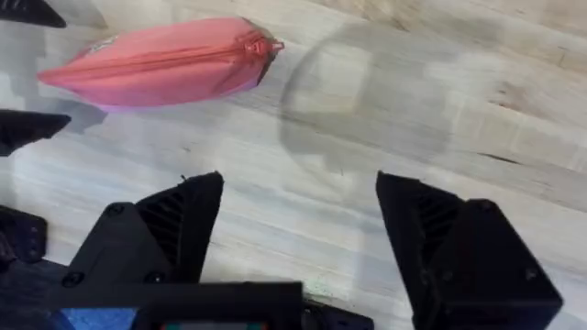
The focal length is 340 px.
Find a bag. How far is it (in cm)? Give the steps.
Location: (157, 62)
Opposite edges: (52, 85), (282, 45)
Span in pixels = √((282 − 52)² + (85 − 45)²) = 233 px
True span ≈ 23.9 cm
Depth = focal length × true span / span in pixels = 340 × 23.9 / 233 = 34.9 cm
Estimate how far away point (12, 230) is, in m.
0.486
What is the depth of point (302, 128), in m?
0.415
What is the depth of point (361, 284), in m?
0.474
